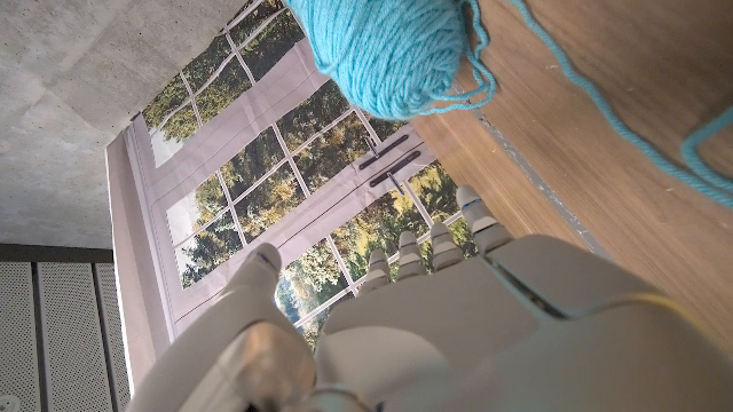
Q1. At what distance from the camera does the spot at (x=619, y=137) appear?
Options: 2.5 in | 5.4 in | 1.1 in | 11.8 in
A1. 5.4 in

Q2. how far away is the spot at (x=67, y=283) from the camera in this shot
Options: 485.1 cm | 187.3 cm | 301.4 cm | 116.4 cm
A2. 116.4 cm

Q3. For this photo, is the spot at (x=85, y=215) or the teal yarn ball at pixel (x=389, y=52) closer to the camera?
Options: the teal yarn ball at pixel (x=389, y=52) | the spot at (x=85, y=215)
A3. the teal yarn ball at pixel (x=389, y=52)

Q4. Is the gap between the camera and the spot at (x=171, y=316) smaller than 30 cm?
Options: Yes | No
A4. No

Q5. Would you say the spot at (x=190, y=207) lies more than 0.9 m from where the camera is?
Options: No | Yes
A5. No

